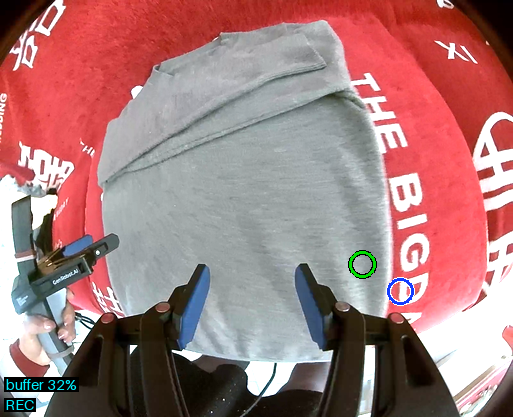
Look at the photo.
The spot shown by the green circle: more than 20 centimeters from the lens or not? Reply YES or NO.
NO
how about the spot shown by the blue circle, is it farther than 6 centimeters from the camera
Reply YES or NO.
YES
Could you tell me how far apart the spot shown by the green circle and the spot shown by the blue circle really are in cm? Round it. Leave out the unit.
6
